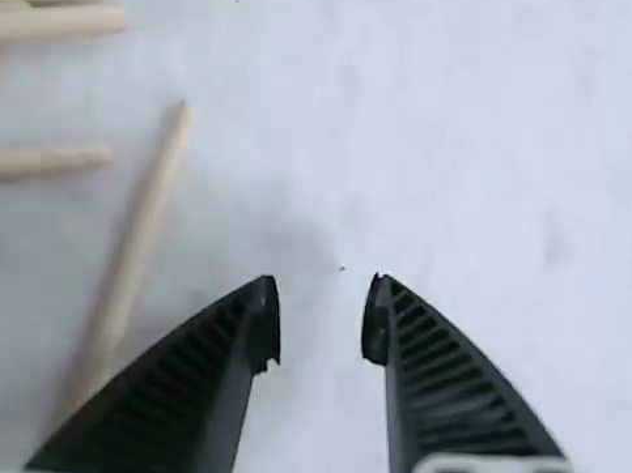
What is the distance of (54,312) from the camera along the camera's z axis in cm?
13.9

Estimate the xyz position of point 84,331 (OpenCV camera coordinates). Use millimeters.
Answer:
(-55, 22, 141)

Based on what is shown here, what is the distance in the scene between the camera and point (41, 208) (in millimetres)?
137

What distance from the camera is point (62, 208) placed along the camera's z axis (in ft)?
0.454

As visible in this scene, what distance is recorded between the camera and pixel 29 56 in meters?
0.134

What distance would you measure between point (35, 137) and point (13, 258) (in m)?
0.028

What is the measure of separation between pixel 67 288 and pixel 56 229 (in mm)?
14

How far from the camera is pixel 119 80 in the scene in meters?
0.141

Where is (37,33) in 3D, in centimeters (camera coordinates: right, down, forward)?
(-6.1, -4.5, 13.0)

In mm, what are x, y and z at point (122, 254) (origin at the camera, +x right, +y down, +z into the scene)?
(-46, 4, 142)

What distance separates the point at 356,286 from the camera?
0.535ft

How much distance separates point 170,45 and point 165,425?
0.305 feet

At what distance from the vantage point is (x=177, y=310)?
0.148 m

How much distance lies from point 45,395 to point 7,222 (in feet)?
0.135

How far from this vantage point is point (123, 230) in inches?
5.60

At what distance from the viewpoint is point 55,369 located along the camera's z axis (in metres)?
0.140
